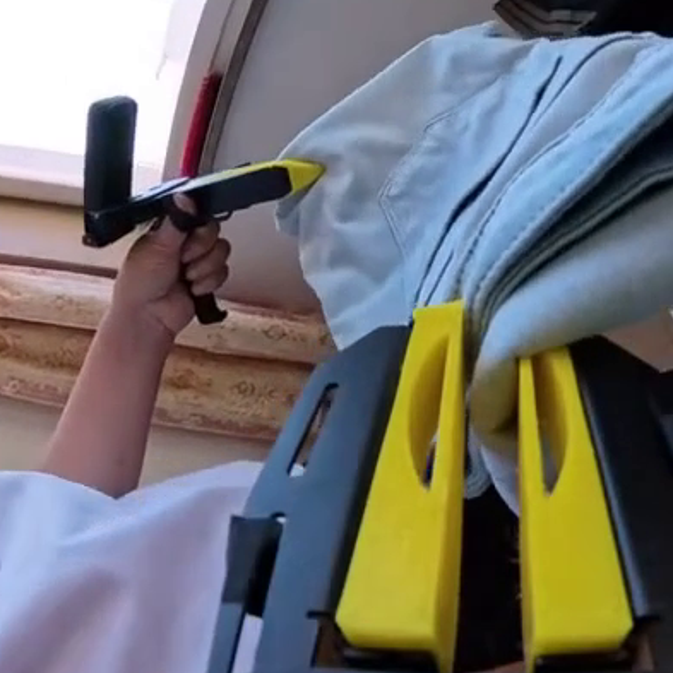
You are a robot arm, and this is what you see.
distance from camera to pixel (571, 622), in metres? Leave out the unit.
0.052
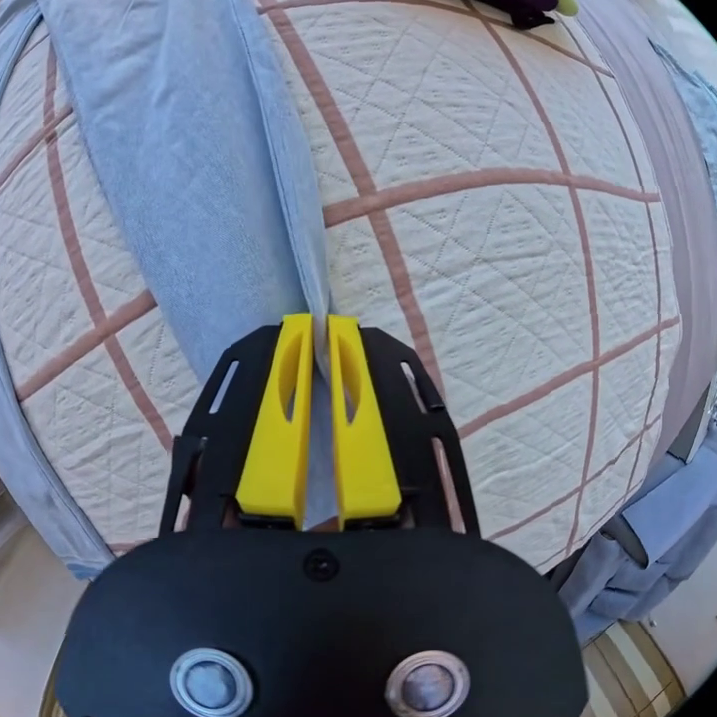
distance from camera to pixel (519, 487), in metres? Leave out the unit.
0.267
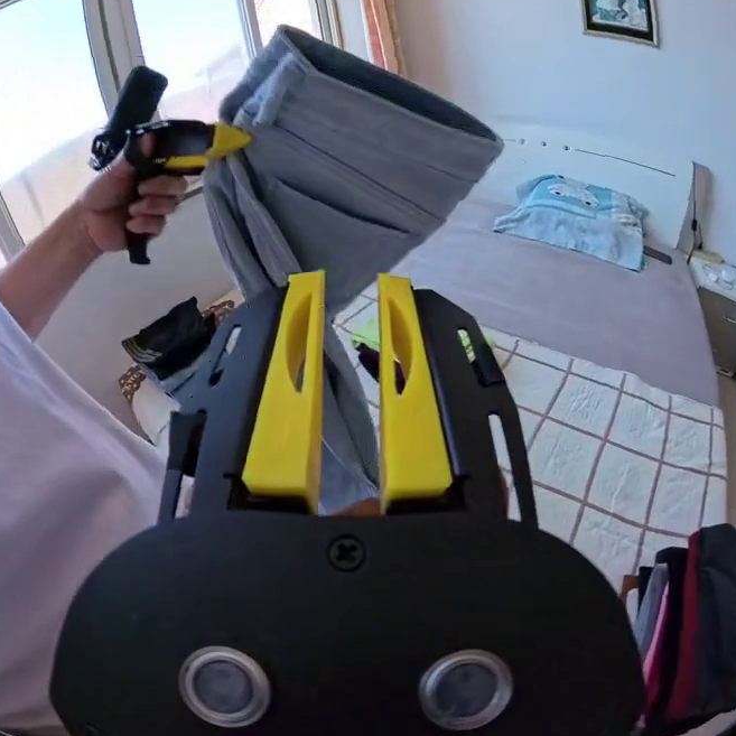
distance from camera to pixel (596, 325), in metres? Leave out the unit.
1.040
